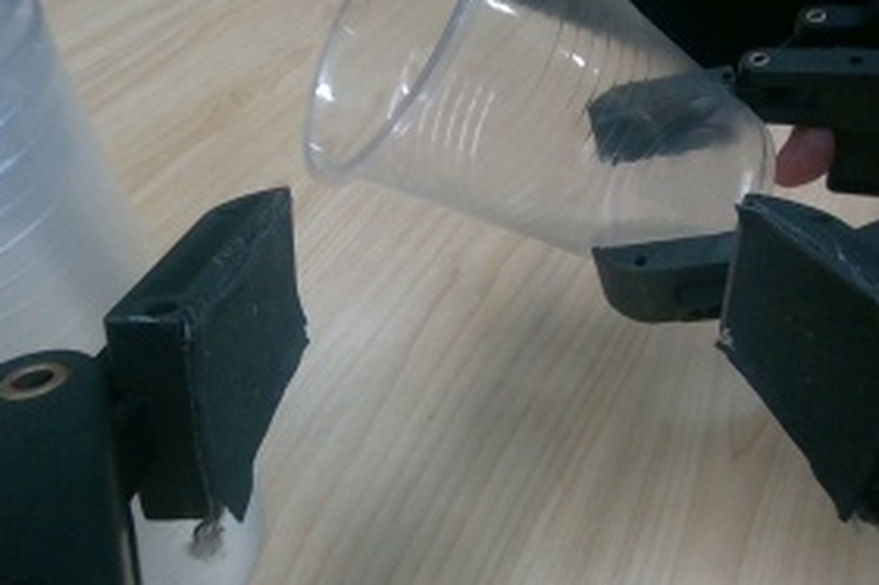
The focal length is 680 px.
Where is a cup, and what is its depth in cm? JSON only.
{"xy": [492, 76], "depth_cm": 11.9}
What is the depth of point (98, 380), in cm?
6.8
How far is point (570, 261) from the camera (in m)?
0.306
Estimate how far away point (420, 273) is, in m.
0.293
